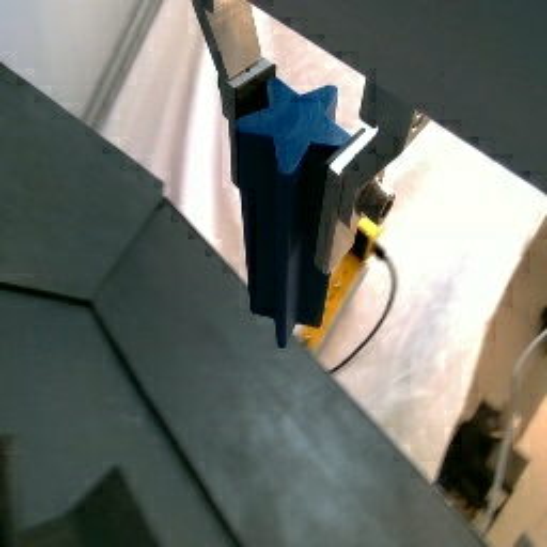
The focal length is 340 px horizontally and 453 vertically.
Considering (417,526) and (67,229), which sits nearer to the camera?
(417,526)

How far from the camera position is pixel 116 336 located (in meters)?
0.467

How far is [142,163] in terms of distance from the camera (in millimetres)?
845

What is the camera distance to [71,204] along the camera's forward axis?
0.476 metres

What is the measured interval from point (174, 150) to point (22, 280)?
47.6cm

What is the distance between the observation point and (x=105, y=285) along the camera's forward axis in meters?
0.514

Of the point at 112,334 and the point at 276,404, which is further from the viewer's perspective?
the point at 112,334

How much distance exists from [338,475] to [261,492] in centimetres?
9.3

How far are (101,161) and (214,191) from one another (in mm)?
256

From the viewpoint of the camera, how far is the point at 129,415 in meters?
0.388

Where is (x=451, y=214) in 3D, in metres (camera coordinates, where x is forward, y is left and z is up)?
(0.522, -0.290, 0.072)

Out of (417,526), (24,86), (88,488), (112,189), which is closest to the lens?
(88,488)

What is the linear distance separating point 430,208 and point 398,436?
27.8 centimetres

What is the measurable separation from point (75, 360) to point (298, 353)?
0.942 feet

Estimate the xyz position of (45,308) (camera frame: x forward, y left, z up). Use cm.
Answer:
(42.6, 28.4, -3.2)

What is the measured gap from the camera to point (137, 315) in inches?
19.26

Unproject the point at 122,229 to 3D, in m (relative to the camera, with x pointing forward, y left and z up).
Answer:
(0.556, 0.240, 0.058)

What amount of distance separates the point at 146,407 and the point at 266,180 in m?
0.363

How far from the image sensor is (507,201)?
0.496 metres

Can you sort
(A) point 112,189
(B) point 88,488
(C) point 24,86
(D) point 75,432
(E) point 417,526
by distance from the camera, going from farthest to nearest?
(A) point 112,189 → (C) point 24,86 → (E) point 417,526 → (D) point 75,432 → (B) point 88,488

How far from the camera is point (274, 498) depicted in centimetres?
37.1

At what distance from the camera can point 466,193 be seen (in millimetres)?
524

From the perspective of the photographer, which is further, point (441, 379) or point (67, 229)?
point (67, 229)
